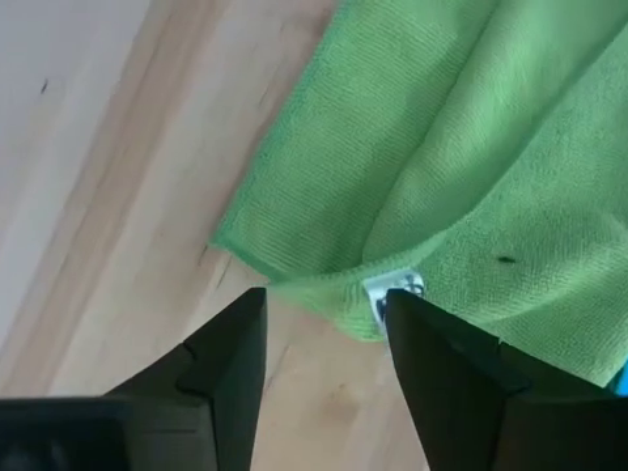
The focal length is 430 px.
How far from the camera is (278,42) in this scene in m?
0.189

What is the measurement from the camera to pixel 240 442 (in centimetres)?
7.6

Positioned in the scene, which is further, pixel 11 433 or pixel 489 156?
pixel 489 156

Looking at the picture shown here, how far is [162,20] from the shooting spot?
0.592 feet

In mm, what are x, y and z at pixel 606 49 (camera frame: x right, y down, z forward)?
(144, -92, 213)

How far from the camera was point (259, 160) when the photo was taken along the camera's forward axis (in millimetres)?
190

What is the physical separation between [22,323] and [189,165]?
0.099 meters

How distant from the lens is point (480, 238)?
203 mm

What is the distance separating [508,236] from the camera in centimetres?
20.4

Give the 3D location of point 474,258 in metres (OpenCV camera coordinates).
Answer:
(0.075, 0.011, 0.201)

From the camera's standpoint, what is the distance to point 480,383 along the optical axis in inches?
2.58

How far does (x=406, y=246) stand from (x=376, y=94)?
0.233ft

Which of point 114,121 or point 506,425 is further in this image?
point 114,121

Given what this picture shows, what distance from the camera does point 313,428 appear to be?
0.201 m

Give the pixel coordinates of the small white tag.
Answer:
(377, 287)

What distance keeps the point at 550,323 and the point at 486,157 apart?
84 mm

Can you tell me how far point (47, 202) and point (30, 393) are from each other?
0.276 feet

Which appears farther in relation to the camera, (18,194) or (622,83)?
(622,83)
